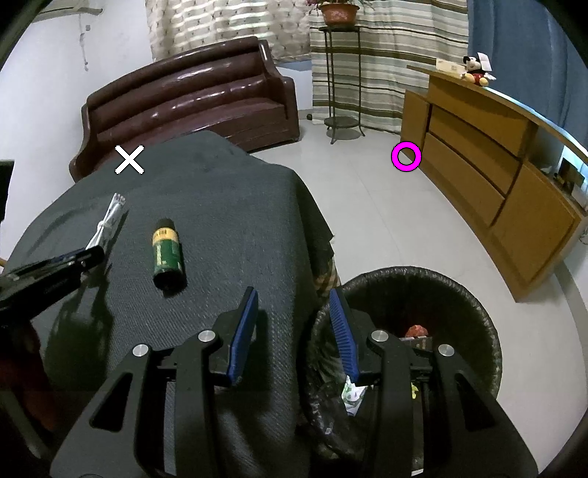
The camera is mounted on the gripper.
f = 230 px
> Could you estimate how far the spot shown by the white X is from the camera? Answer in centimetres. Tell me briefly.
Roughly 41.1 cm.
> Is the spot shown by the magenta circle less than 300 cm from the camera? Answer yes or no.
Yes.
